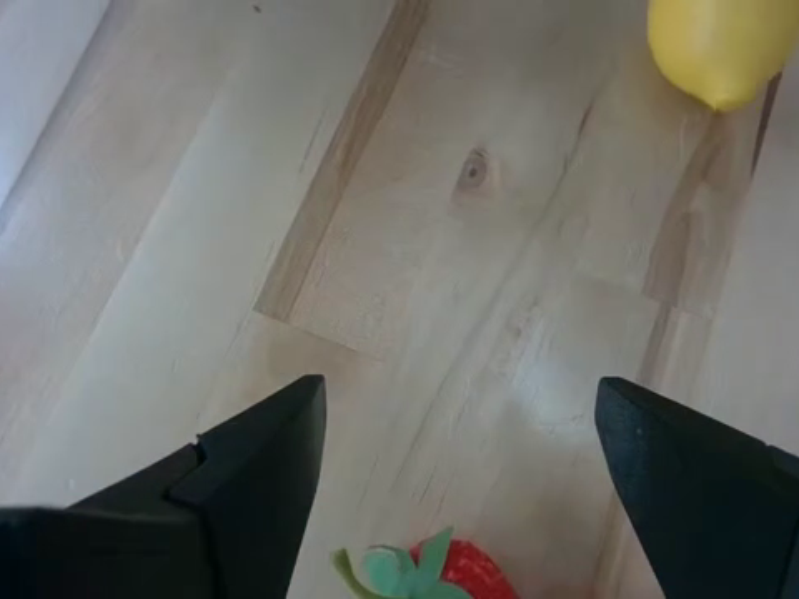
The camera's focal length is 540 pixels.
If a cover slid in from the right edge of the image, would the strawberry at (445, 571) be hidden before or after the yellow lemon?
After
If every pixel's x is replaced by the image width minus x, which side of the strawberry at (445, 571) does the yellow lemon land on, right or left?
Left
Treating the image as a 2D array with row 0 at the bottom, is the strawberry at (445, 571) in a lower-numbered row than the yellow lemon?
Yes
